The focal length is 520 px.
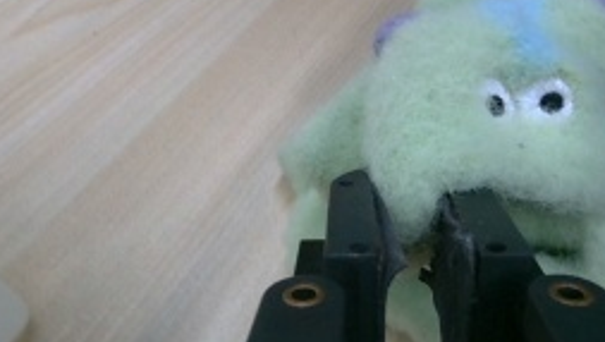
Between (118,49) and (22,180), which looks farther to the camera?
(118,49)

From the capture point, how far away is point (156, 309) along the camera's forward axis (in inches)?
6.09

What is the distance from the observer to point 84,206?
17.2 cm

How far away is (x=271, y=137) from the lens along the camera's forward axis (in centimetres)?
18.9

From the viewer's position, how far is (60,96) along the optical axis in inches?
7.72

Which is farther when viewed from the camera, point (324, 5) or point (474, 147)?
point (324, 5)

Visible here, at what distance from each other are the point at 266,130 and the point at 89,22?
88 mm

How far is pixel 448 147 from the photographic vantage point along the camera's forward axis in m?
0.085

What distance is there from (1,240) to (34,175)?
23mm

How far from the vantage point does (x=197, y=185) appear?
0.178 meters

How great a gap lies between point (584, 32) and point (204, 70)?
0.142 m

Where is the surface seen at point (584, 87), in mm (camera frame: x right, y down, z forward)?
(52, -15, 90)

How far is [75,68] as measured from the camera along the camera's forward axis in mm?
204

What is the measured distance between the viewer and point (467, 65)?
0.091 m

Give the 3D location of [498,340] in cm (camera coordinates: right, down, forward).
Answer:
(2.6, 2.3, 6.7)

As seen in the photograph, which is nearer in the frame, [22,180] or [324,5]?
[22,180]

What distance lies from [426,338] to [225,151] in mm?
96

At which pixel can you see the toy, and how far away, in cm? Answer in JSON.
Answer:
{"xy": [491, 115], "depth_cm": 8.7}
